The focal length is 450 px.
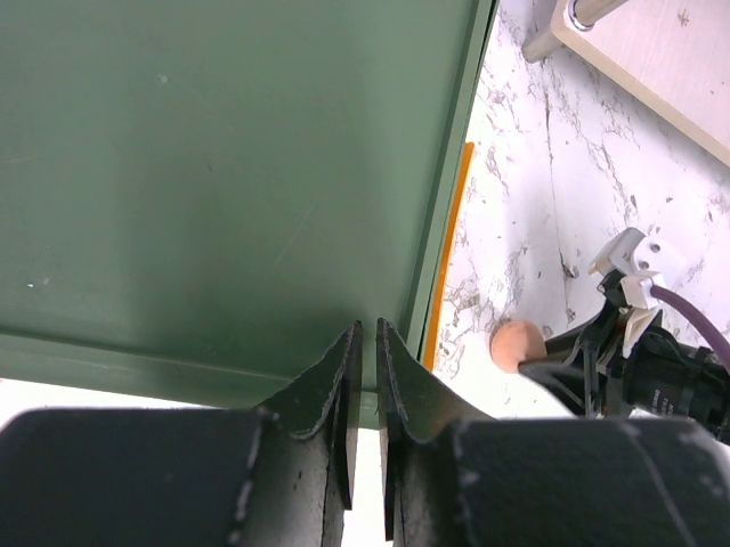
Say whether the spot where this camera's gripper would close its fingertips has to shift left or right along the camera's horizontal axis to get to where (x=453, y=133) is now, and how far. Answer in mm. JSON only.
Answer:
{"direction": "right", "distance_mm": 32}

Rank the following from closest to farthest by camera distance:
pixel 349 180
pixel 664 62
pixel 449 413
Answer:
1. pixel 449 413
2. pixel 349 180
3. pixel 664 62

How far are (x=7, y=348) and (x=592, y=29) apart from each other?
0.467 metres

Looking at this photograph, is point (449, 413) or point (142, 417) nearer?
point (142, 417)

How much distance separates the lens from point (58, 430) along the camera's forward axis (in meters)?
0.033

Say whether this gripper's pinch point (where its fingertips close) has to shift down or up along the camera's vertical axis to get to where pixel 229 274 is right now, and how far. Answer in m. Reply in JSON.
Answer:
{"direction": "up", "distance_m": 0.019}

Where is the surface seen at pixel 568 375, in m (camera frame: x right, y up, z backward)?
(0.159, -0.081, -0.359)

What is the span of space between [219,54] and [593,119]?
0.455 m

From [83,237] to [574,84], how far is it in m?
0.492

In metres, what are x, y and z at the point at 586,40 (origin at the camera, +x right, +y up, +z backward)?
(0.190, 0.207, -0.390)

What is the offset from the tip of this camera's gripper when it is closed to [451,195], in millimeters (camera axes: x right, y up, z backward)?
(31, 48, -16)

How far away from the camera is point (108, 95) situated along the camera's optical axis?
0.126m

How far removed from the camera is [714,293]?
21.24 inches

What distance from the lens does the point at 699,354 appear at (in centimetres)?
30.2

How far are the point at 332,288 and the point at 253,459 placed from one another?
111mm

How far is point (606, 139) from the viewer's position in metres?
0.483

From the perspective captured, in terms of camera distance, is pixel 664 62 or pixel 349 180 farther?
pixel 664 62

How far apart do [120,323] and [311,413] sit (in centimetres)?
7.7

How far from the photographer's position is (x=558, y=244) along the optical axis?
45.8cm

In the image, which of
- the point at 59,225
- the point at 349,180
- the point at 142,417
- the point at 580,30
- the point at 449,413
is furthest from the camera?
the point at 580,30

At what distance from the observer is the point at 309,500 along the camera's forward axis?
57 mm

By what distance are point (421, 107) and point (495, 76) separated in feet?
1.050

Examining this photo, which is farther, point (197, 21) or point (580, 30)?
point (580, 30)

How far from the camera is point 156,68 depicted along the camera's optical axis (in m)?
0.130

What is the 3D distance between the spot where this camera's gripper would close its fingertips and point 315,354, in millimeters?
18

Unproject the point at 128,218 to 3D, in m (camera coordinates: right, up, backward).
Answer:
(-0.069, 0.016, -0.127)

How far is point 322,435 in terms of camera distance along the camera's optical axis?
6.7 centimetres
